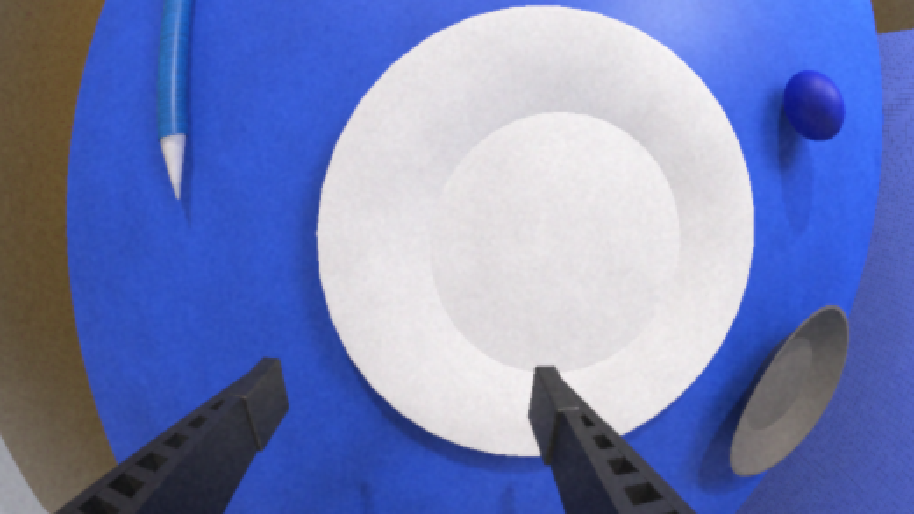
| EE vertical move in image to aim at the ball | Up. |
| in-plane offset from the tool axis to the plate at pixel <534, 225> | 5 centimetres to the right and 4 centimetres up. |
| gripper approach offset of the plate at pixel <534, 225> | 6 centimetres. |
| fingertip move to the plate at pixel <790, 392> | 29 centimetres to the right, 7 centimetres down and 6 centimetres forward. |
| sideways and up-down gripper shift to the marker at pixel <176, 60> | 12 centimetres to the left and 13 centimetres up. |
